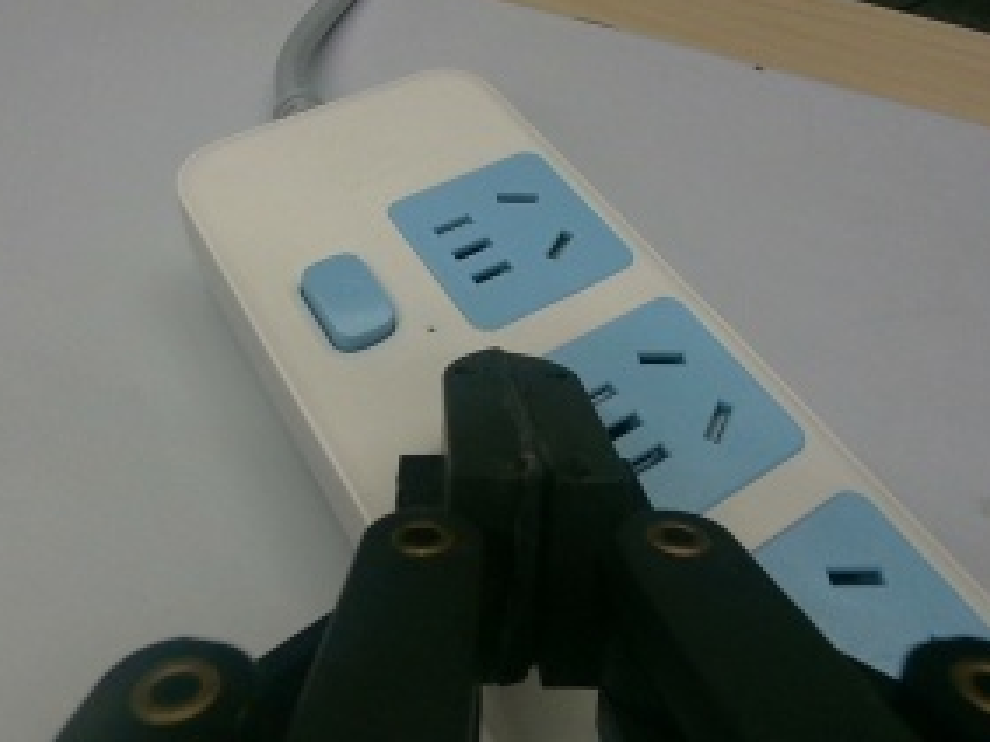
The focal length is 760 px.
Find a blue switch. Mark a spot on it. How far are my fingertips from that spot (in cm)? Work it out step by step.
Where the fingertips would meet: at (496, 421), depth ≈ 11.2 cm
Blue switch: at (341, 292), depth ≈ 12.6 cm
Forward = object depth − fingertip depth = 12.6 − 11.2 = 1.4 cm
Right of the fingertips ≈ -2.5 cm
Down from the fingertips ≈ -2.1 cm
Total distance = √(forward² + right² + down²) = √(1.4² + (-2.5)² + (-2.1)²) = 3.6 cm
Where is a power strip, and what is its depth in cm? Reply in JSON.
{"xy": [407, 239], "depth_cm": 13.6}
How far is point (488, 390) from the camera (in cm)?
8.9
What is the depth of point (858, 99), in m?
0.214
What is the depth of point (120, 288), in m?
0.166
